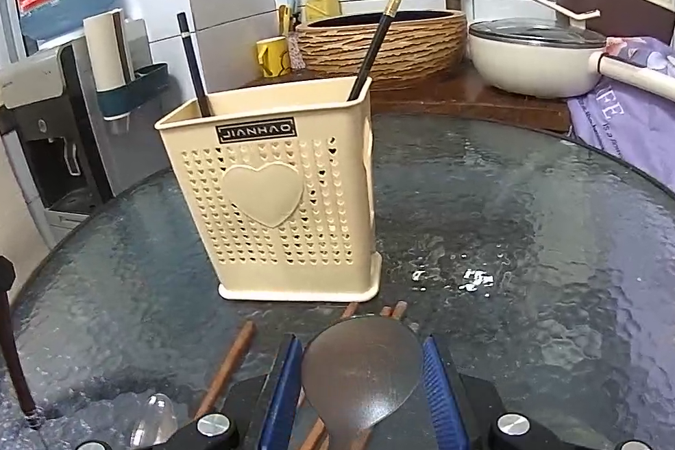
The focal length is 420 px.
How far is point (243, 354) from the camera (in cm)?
28.9
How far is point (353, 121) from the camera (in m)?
0.242
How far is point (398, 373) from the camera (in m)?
0.122
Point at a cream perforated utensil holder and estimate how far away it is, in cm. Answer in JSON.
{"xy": [275, 175], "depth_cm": 26.6}
